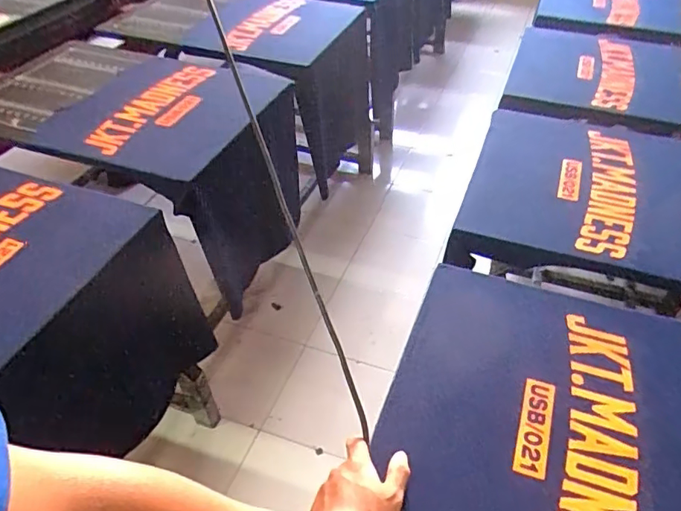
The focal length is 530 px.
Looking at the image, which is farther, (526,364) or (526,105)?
(526,105)

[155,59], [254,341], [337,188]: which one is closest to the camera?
[155,59]

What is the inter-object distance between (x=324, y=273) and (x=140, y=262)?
1.066m

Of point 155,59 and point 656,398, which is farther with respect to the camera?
point 155,59

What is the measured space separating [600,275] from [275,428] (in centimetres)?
109.1

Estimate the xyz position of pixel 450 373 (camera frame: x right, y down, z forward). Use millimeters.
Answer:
(131, 140, 623)

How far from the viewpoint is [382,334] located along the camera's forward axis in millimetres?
1822

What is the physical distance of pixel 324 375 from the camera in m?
1.735

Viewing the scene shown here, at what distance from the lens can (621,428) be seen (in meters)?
0.574

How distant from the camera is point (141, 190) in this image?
106.2cm

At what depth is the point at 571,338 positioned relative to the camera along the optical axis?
0.665 metres

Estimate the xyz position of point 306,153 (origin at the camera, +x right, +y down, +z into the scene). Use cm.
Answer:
(-17.4, -52.8, 277.5)

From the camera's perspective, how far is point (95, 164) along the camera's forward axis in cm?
108.8

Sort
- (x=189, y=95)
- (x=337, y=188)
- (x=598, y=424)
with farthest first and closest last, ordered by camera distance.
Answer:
(x=337, y=188), (x=189, y=95), (x=598, y=424)

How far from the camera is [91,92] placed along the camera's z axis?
1.321m

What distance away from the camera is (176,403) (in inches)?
59.24

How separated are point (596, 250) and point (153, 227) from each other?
2.385 feet

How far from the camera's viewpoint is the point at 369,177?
8.101 feet

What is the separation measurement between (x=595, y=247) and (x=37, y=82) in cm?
123.9

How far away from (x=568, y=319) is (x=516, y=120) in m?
0.513

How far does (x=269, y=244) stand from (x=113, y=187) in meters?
0.324

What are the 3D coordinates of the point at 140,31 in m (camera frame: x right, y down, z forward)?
(-0.591, -0.664, 1.633)
